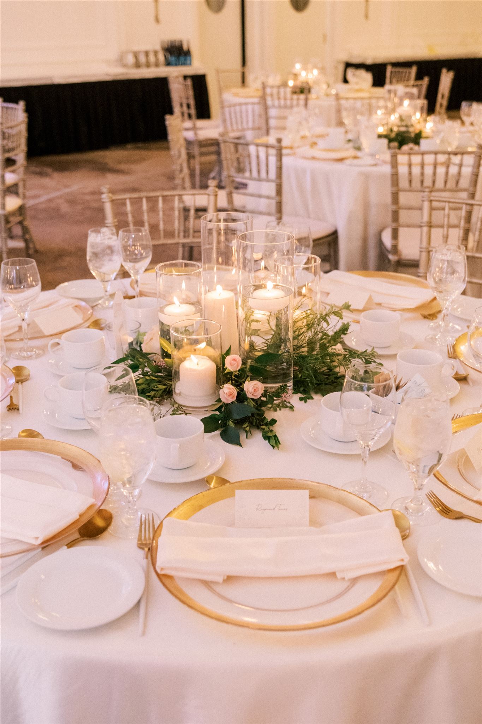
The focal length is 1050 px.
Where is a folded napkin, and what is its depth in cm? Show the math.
Location: (280, 548)
Endpoints: (159, 552), (402, 546)
Span in pixels = √((402 - 159)² + (552 - 546)²) = 243 px
Real span ≈ 30.8 cm
Distance from the camera = focal length · real span / span in pixels = 1050 · 30.8 / 243 = 133.1 cm
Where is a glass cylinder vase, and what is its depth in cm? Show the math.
Location: (266, 306)
Endpoints: (263, 231), (270, 390)
Span in pixels = √((270 - 263)² + (390 - 231)²) = 159 px
Real span ≈ 26.2 cm
Distance from the camera = focal length · real span / span in pixels = 1050 · 26.2 / 159 = 173.0 cm
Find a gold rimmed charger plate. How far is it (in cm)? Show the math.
Location: (270, 484)
Endpoints: (153, 538), (400, 567)
Span in pixels = √((400 - 153)² + (567 - 538)²) = 249 px
Real span ≈ 33.9 cm
Distance from the camera = focal length · real span / span in pixels = 1050 · 33.9 / 249 = 143.0 cm
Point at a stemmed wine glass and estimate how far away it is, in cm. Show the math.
Location: (367, 418)
Endpoints: (367, 366), (370, 502)
Span in pixels = √((370 - 367)² + (502 - 366)²) = 136 px
Real span ≈ 19.3 cm
Distance from the camera = focal length · real span / span in pixels = 1050 · 19.3 / 136 = 149.0 cm
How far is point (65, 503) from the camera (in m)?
1.430
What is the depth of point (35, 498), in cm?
144.7
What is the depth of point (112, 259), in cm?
213.6
